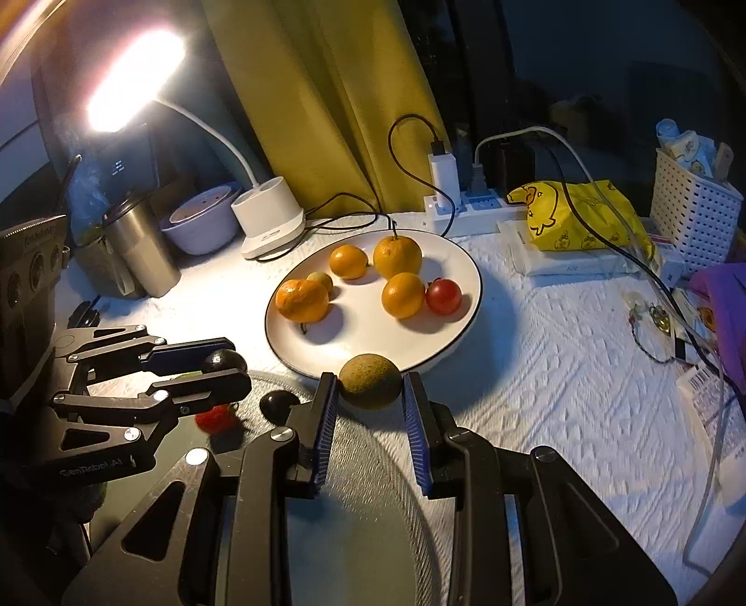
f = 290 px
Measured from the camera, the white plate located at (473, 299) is 7.9 inches away.
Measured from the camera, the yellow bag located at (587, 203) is 7.5 inches away.
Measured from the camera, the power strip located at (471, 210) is 11.6 inches away.
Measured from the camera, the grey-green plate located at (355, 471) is 5.8 inches away.
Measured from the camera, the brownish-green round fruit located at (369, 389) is 4.5 inches away.
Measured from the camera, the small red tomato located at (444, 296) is 8.1 inches away.
